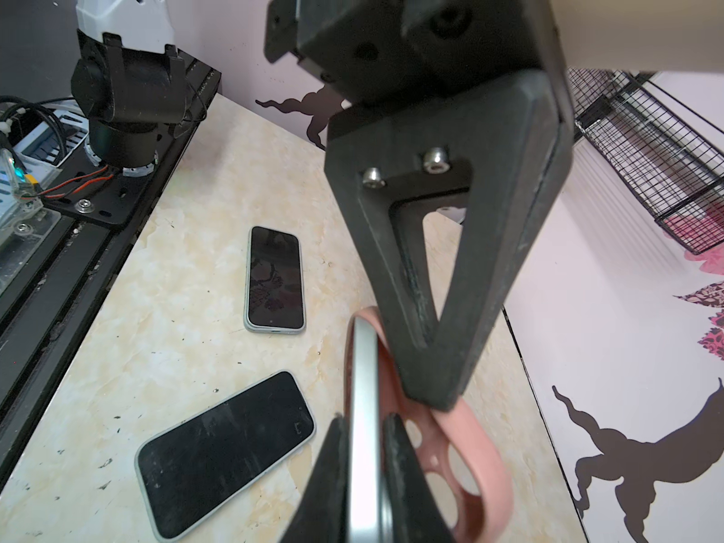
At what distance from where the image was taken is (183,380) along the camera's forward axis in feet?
0.993

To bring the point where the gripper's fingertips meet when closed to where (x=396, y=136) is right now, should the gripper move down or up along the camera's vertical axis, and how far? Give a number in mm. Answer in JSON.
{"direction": "up", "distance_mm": 84}

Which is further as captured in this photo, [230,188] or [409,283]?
[230,188]

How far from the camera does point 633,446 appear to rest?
0.504 meters

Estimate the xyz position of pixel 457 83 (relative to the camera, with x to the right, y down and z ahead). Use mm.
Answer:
(23, -43, 72)

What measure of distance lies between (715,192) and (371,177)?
67.1 centimetres

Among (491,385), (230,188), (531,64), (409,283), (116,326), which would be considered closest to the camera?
(531,64)

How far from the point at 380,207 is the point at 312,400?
1.022 ft

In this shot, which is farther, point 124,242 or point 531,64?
point 124,242

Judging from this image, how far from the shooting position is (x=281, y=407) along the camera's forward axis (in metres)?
0.328

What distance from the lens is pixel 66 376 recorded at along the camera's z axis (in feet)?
0.848

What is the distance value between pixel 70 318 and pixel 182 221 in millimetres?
152

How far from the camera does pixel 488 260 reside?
0.248 feet

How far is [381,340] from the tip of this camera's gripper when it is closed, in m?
0.027

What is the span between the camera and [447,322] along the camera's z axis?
8.5 centimetres

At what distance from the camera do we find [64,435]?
9.51 inches

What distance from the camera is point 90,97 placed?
0.283 meters

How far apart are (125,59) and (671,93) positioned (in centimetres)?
85.9

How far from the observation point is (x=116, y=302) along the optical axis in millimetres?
304

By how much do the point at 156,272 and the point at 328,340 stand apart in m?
0.214

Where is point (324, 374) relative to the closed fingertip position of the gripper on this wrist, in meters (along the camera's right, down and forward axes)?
(-0.049, 0.072, 0.289)

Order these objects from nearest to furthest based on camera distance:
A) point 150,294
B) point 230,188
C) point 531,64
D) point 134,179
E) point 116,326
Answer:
point 531,64 < point 116,326 < point 150,294 < point 134,179 < point 230,188

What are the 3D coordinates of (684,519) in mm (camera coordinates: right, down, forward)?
(466, 334, 442)

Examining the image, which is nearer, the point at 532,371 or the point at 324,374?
the point at 324,374

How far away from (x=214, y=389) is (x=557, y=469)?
0.577 metres

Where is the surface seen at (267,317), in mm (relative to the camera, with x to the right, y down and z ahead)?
(-114, 51, 369)

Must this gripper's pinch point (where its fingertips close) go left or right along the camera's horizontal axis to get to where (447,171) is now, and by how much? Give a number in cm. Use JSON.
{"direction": "right", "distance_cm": 2.2}
